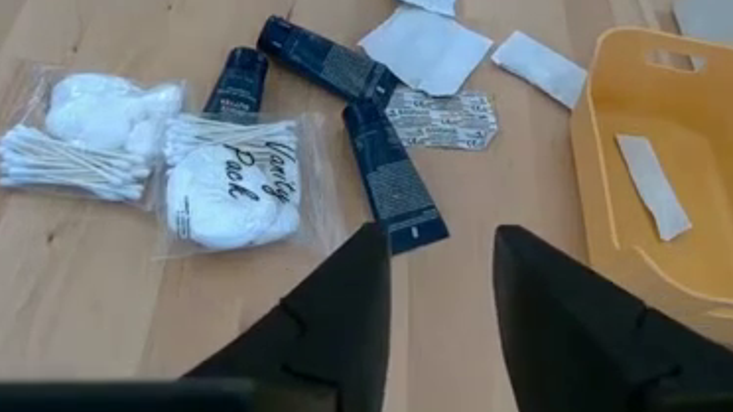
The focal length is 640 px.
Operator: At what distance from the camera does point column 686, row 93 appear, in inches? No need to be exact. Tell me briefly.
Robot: Looking through the camera, point column 686, row 93 is about 18 in away.
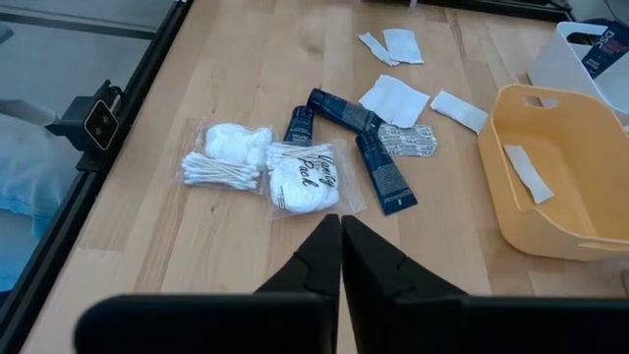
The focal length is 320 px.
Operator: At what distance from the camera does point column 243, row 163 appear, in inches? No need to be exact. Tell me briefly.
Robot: Looking through the camera, point column 243, row 163 is about 14 in away.
